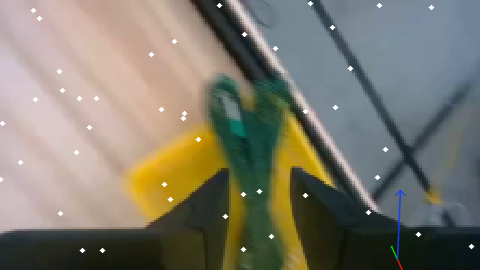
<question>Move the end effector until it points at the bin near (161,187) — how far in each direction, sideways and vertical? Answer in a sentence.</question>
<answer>Translate 5.9 centimetres left and 2.9 centimetres down.</answer>
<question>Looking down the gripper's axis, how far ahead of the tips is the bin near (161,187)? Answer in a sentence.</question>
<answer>I'd say 3.7 centimetres.</answer>
